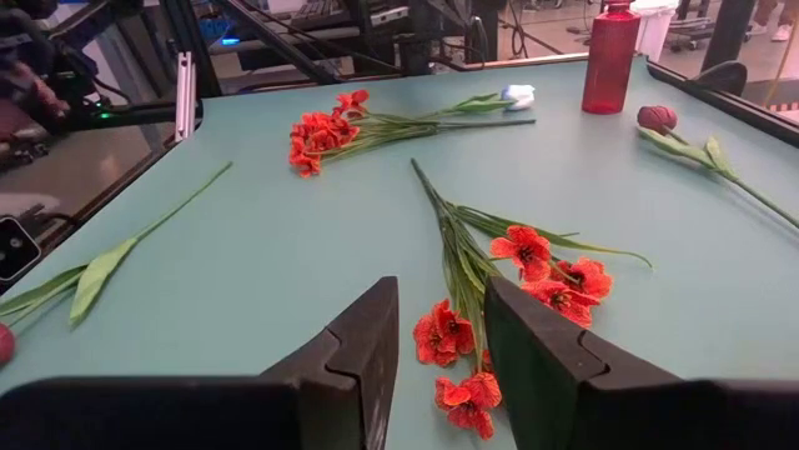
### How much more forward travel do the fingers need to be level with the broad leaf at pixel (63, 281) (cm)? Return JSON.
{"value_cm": 20.2}

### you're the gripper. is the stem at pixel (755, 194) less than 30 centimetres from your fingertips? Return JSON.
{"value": false}

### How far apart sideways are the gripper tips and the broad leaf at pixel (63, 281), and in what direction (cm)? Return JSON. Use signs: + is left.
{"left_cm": 30.1}

